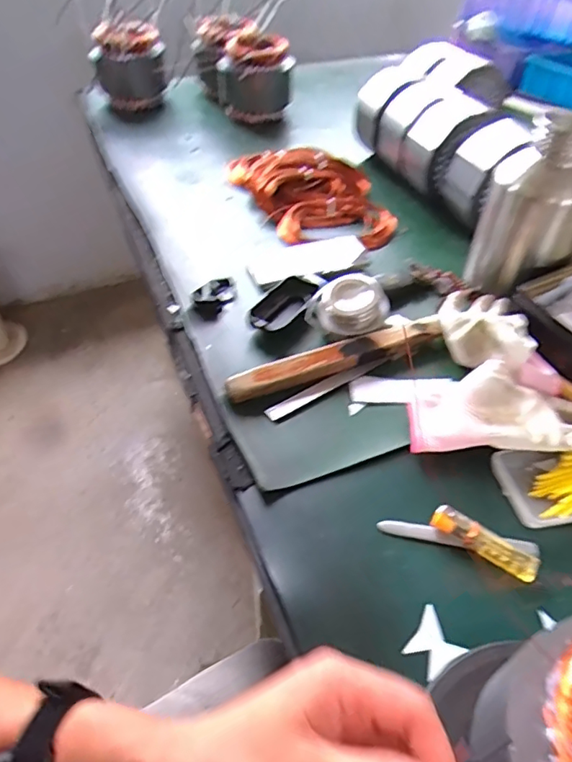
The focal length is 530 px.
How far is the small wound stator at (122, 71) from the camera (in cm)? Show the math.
Edges: (126, 19), (126, 112)
Actual size: about 19.2 cm
Size in pixels = 112 - 19 = 93 px
Distance = focal length * actual size / size in pixels = 530 * 19.2 / 93 = 109.4 cm
